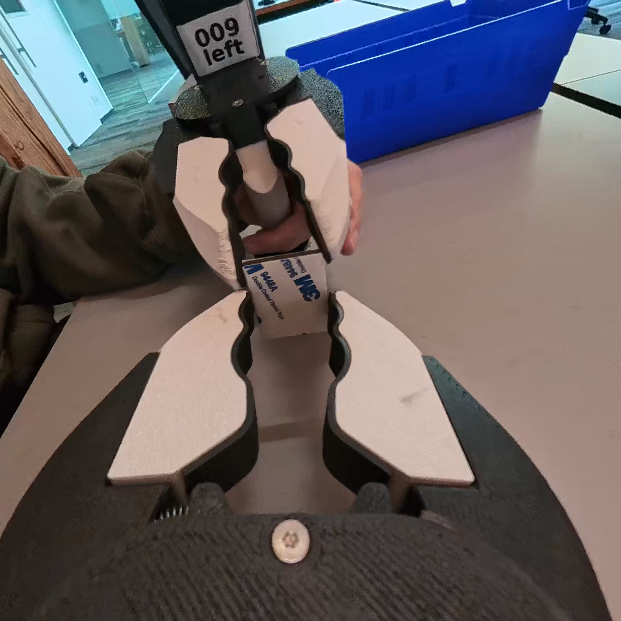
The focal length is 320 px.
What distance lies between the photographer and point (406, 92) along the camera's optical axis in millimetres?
358

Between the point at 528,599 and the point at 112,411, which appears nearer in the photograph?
the point at 528,599

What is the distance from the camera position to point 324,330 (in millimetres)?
144

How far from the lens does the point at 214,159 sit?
0.148 metres

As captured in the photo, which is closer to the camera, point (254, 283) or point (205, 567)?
point (205, 567)

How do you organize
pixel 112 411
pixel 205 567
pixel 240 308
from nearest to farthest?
pixel 205 567 < pixel 112 411 < pixel 240 308

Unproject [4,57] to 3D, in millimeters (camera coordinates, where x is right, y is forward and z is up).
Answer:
(-2855, 2877, 2351)

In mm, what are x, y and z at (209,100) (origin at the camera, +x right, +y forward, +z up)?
(-55, 172, 113)

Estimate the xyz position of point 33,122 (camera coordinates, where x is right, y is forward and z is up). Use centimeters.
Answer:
(-62.1, 69.2, 42.0)

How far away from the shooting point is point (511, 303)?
0.732ft

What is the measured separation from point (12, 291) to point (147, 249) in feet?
0.480

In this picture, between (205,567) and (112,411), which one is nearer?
(205,567)

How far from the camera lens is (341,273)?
27.2 cm

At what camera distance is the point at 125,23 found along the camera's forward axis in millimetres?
4360

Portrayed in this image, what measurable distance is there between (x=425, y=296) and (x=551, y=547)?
0.195m

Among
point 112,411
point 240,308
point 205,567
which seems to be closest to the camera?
point 205,567

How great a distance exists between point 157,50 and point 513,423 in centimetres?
655.2

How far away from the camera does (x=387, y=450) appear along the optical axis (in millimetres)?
68

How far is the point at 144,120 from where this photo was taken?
3911 millimetres

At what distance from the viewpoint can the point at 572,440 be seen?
0.161m

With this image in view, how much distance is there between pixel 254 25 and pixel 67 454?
0.214 meters

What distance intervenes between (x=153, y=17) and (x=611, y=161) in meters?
1.212

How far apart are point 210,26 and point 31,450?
0.275 meters
